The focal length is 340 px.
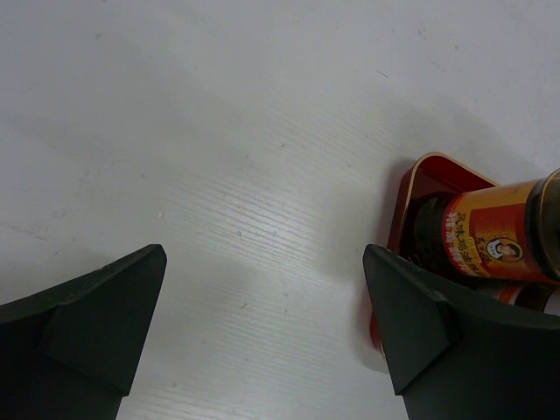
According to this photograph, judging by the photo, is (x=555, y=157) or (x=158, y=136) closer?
(x=158, y=136)

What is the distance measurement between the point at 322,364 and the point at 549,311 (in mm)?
137

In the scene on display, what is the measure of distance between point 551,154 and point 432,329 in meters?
0.384

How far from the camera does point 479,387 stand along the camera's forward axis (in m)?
0.069

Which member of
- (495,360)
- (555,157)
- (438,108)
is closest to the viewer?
(495,360)

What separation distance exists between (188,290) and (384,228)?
15.3 centimetres

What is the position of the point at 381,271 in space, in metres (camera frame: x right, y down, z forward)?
(0.041, 0.021, 0.127)

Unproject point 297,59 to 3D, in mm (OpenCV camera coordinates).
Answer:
(18, -116, 252)

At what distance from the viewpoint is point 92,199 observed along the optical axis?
19.1 centimetres

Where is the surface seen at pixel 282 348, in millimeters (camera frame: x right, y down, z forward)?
(6, 87, 222)

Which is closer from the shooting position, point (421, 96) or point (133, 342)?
point (133, 342)

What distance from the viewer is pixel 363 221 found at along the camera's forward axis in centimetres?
25.8

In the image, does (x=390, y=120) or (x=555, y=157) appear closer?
(x=390, y=120)

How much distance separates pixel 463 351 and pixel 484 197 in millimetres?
164

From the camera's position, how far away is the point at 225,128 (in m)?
0.225

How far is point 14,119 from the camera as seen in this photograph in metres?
0.181

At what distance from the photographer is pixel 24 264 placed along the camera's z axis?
175mm

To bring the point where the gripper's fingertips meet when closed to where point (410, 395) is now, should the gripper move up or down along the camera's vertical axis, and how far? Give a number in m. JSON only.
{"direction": "down", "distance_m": 0.038}

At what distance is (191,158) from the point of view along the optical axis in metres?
0.214

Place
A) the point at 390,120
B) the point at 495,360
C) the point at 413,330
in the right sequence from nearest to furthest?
the point at 495,360, the point at 413,330, the point at 390,120

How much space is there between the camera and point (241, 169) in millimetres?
226

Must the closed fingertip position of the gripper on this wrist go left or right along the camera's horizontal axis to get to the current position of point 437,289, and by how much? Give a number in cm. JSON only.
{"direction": "right", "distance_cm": 4.9}

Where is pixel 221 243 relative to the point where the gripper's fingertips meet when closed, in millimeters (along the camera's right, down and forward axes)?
(-28, 2, 66)

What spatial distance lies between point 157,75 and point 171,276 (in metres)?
0.124

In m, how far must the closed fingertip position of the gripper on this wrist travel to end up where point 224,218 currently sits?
0.075

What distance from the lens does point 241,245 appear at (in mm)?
220

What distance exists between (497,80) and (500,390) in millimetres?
369
